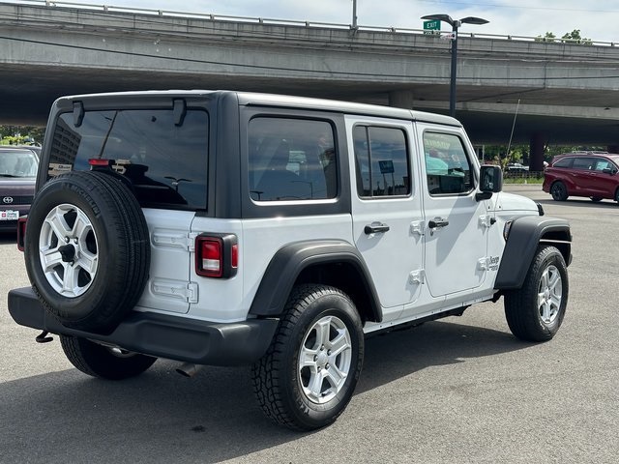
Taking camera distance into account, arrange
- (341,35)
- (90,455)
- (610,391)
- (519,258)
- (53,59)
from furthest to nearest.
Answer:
(341,35) > (53,59) > (519,258) > (610,391) > (90,455)

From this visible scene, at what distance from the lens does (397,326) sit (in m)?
5.16

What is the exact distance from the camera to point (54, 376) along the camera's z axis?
17.4ft

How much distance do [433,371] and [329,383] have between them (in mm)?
1364

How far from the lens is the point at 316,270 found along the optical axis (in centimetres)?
450

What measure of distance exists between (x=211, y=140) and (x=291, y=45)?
103 ft

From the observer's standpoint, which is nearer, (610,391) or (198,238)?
(198,238)

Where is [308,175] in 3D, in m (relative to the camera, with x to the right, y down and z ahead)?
(-0.01, -0.34, 4.39)

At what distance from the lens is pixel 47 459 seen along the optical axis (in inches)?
151

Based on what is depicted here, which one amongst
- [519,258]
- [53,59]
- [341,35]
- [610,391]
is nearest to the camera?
[610,391]

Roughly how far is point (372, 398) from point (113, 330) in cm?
180

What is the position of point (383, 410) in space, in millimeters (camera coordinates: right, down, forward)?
(473, 1141, 4629)

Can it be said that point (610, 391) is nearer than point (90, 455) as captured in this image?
No

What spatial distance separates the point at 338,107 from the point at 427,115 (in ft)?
3.65

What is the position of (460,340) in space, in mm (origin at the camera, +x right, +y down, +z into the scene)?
(1365, 981, 6527)

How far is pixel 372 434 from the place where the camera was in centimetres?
421

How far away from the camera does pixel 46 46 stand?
29.6 m

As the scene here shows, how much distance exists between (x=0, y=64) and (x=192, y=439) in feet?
94.2

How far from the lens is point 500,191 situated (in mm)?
6164

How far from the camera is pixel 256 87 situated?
37.4m

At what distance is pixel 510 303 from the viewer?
631 centimetres

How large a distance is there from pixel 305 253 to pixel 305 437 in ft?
3.51
